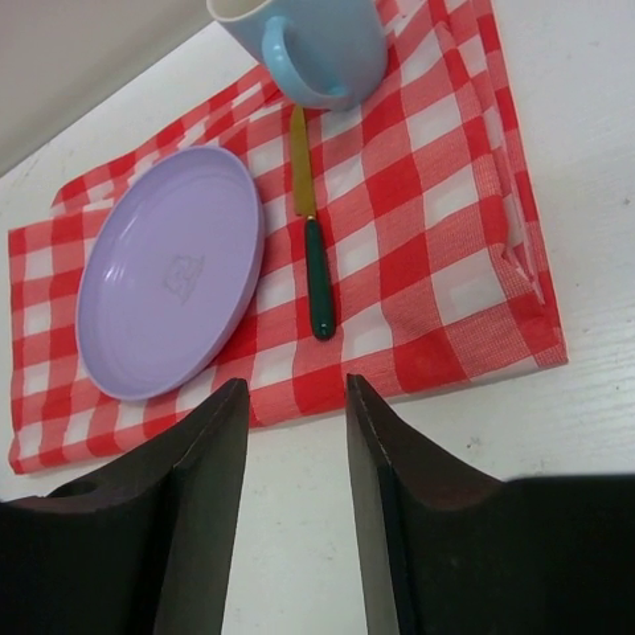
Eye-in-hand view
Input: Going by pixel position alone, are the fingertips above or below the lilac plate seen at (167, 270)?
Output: below
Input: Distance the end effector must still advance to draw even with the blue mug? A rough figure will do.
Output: approximately 233 mm
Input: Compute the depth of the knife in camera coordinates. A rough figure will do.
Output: approximately 320 mm
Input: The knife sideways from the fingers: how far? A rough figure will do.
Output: right: 6 mm
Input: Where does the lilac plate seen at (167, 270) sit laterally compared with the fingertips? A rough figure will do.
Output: left: 110 mm
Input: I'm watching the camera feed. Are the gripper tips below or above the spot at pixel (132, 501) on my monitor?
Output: above
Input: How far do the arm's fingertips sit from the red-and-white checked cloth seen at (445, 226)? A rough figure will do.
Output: approximately 150 mm
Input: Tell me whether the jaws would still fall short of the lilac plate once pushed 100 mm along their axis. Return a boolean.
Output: true
